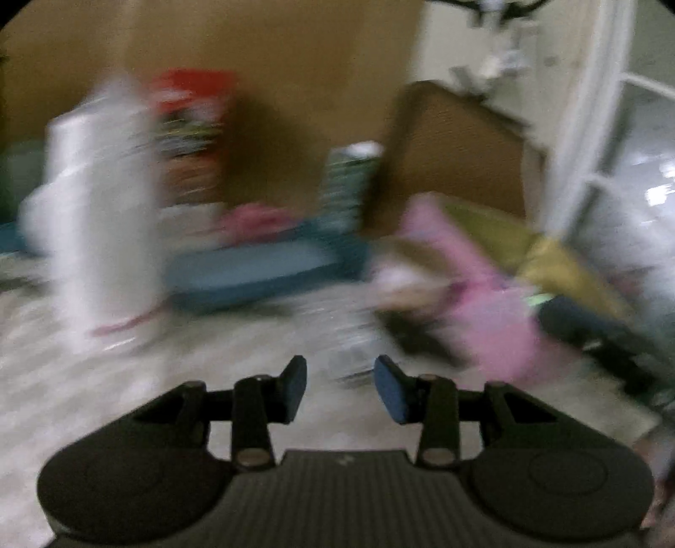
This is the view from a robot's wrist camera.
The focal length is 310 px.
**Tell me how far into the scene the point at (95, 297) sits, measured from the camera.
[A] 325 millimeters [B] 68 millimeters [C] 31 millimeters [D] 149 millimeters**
D

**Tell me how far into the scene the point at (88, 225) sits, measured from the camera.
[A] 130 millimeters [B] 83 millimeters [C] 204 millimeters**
A

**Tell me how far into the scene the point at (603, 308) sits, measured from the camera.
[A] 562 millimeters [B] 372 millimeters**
B

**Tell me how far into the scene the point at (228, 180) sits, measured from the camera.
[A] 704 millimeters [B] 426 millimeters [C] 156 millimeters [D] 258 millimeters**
B

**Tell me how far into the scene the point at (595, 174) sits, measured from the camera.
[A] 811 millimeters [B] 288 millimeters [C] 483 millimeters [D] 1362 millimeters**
C

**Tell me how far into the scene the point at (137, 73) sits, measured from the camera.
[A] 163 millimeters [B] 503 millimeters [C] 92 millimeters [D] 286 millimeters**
D

